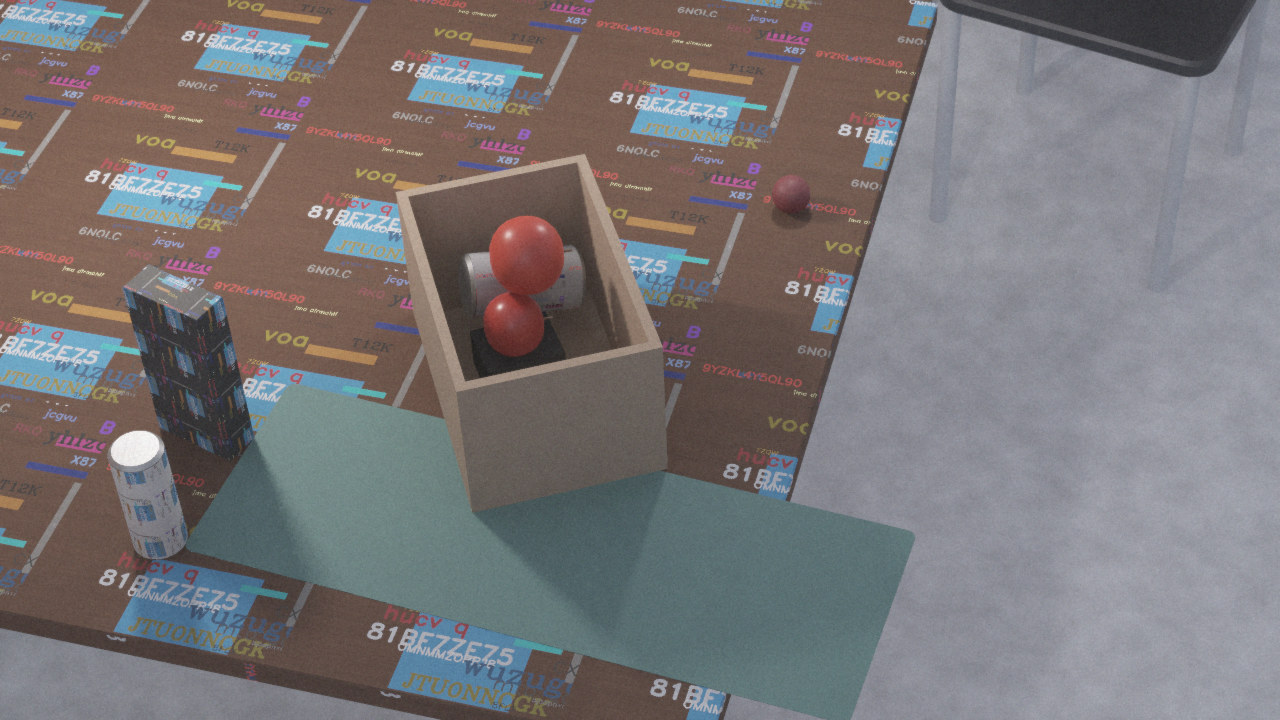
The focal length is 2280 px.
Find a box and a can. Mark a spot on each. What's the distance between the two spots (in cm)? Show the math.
Box: pixel (189, 361), depth ≈ 222.4 cm
Can: pixel (148, 494), depth ≈ 214.8 cm
Difference across the image ≈ 12.7 cm
Depth difference = 222.4 - 214.8 = 7.6 cm
Distance = √(difference across the image² + depth difference²) = √(12.7² + 7.6²) = 14.8 cm
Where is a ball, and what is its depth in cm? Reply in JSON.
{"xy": [791, 194], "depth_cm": 251.6}
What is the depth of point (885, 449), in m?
3.43
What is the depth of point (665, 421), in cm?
223.0
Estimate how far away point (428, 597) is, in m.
2.17
